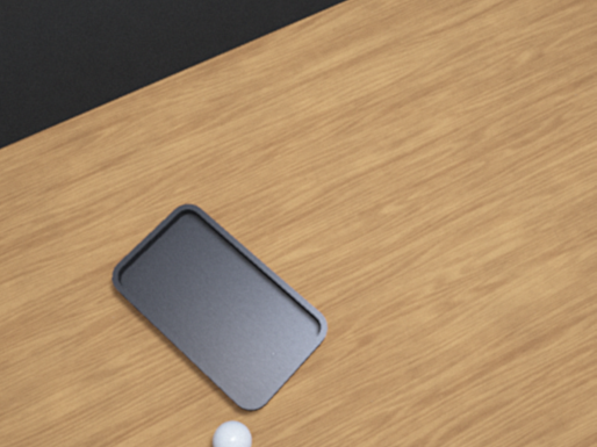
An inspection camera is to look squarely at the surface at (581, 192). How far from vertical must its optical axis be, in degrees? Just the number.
0
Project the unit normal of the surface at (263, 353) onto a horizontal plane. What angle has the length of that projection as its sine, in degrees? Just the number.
0
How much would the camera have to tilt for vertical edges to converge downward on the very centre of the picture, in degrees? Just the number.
22
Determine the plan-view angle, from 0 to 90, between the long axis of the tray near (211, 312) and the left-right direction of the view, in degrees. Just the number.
42
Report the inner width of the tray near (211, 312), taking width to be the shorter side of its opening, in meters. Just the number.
0.127
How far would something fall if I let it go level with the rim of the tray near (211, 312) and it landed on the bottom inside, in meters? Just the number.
0.017
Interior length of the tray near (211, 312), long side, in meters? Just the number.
0.228
